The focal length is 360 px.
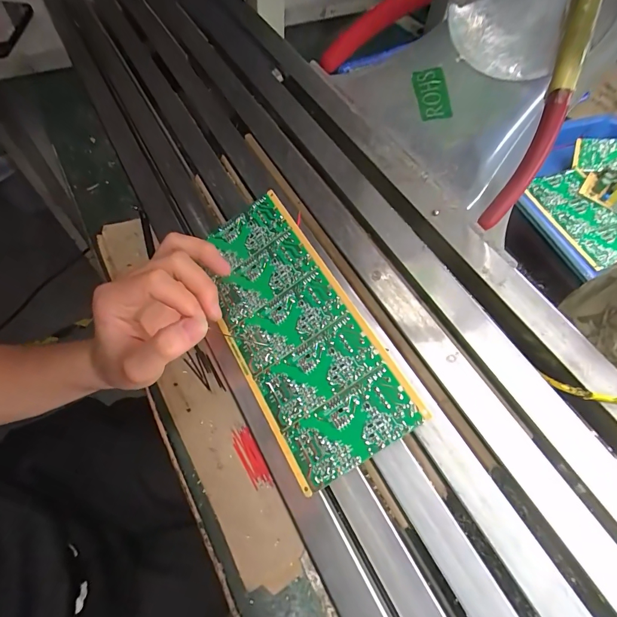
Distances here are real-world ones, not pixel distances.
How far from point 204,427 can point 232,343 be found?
0.082m

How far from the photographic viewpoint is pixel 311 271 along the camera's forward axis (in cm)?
27.8

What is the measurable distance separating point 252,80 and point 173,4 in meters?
0.206

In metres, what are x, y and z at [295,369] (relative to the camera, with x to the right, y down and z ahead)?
(-0.010, 0.044, 0.260)

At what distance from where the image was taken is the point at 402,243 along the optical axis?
30.1 cm

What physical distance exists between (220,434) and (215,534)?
7.1 centimetres

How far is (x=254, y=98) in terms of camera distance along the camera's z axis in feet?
1.309

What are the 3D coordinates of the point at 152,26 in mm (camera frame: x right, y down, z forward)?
(-210, -382, 492)

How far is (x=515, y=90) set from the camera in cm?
18.0

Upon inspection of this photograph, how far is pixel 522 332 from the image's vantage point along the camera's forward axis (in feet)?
0.860

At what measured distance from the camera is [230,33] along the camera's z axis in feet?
1.526

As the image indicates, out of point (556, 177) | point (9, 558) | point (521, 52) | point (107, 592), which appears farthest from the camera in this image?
point (556, 177)

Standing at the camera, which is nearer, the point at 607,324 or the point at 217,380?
the point at 607,324

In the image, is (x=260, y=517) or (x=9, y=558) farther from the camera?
(x=9, y=558)

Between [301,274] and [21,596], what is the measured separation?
365 mm

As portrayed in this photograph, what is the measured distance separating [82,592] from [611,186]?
2.309 feet

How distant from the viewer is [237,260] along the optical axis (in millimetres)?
301

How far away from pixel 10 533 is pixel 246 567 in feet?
0.802

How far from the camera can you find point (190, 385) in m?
0.321

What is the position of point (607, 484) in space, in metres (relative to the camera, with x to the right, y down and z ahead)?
(0.179, 0.105, 0.218)

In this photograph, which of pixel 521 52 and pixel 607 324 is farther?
pixel 607 324

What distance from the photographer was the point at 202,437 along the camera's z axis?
301 mm

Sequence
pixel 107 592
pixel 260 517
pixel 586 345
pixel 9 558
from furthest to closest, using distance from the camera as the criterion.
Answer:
pixel 107 592
pixel 9 558
pixel 260 517
pixel 586 345
